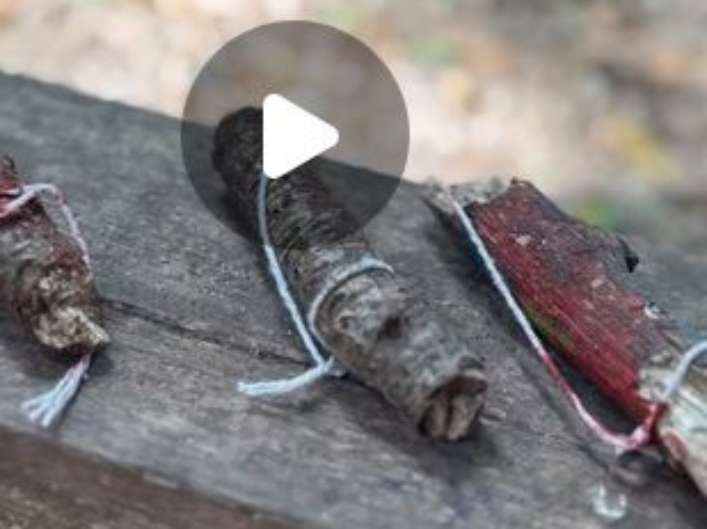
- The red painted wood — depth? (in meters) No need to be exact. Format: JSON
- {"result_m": 0.49}
